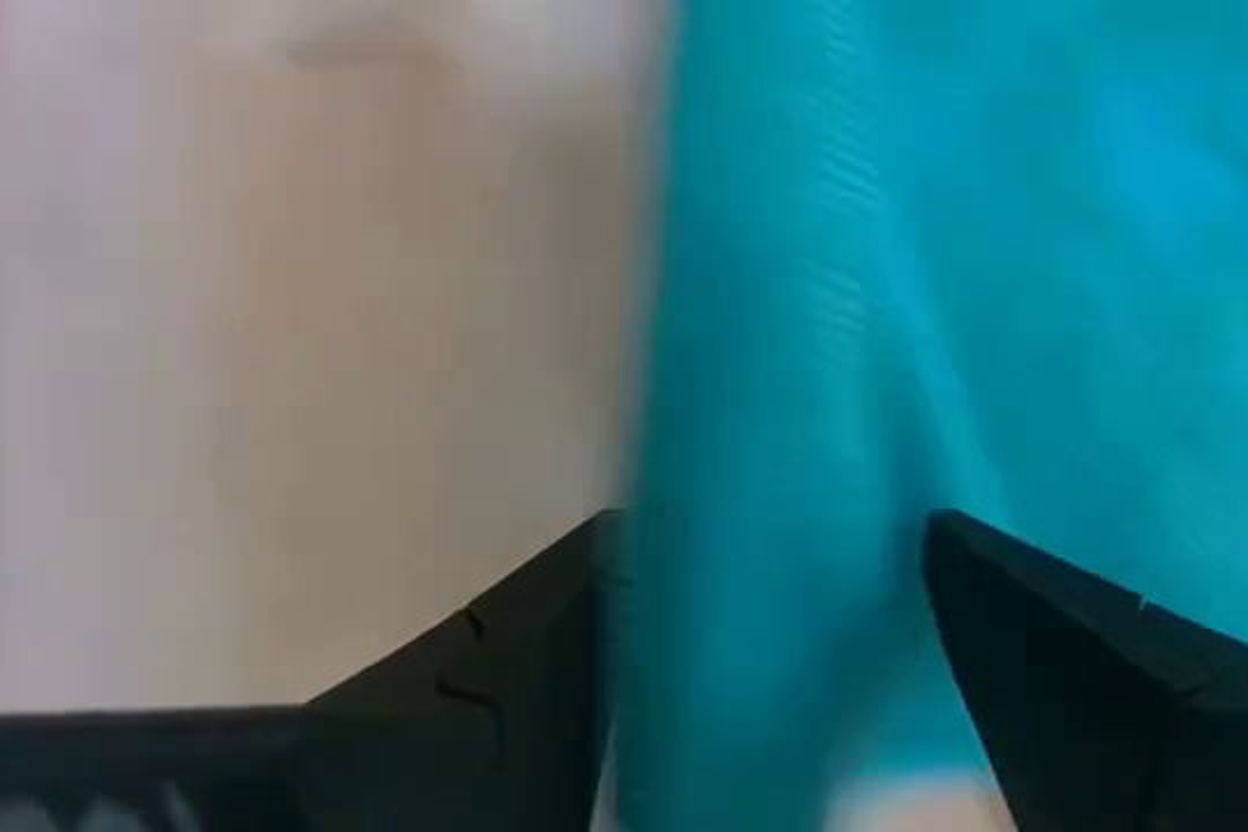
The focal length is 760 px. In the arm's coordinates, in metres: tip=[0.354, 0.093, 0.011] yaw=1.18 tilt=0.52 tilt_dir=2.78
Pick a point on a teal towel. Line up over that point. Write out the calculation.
Teal towel: pixel (999, 310)
Going straight down, the gripper lands at: (796, 542)
Error right in the image ≈ 0.036 m
Error up in the image ≈ 0.040 m
Image right, in the arm's axes = (cos(yaw), sin(yaw)) = (cos(1.18), sin(1.18)) = (0.381, 0.925)
Image up, in the arm's axes = (-sin(yaw), cos(yaw)) = (-0.925, 0.381)
Move = error right * image right + error up * image up = 0.036 * (0.381, 0.925) + 0.040 * (-0.925, 0.381) = (-0.023, 0.049) m
New position = tip + move = (0.354, 0.093) + (-0.023, 0.049) = (0.331, 0.142) m
Distance to move = sqrt((-0.023)^2 + 0.049^2) = 0.054 m
Lined up to begin with (within 0.02 m)? 0.054 >= 0.02, so no
